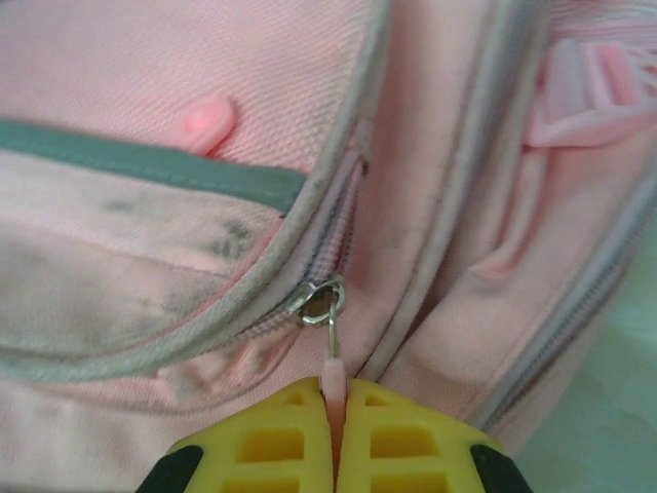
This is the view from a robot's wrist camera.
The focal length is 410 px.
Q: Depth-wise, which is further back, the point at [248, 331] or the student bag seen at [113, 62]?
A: the student bag seen at [113, 62]
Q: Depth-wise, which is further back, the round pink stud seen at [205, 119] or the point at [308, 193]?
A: the round pink stud seen at [205, 119]
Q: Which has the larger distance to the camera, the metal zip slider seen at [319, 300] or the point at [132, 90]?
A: the point at [132, 90]
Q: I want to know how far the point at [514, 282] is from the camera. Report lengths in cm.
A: 10.7 cm
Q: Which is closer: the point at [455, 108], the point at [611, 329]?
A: the point at [455, 108]
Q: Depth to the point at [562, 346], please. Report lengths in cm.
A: 11.0 cm
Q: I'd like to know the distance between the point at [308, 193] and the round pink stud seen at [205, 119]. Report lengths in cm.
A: 4.4 cm
